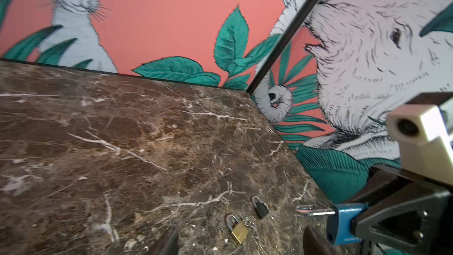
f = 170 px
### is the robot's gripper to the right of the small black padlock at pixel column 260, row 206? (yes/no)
No

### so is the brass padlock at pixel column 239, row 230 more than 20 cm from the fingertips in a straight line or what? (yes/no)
Yes

